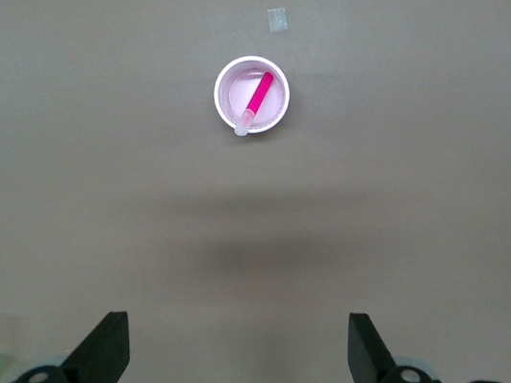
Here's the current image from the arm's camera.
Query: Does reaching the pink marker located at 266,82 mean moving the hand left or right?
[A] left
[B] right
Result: B
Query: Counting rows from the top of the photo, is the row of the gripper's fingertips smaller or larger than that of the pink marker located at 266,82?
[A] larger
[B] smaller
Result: A
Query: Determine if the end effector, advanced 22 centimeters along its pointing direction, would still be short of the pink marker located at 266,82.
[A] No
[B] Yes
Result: B
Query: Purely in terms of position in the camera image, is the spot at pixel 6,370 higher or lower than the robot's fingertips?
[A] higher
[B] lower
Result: B
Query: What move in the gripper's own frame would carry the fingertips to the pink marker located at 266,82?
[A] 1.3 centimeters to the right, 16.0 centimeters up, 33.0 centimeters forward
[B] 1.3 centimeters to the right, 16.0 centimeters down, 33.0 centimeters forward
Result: A
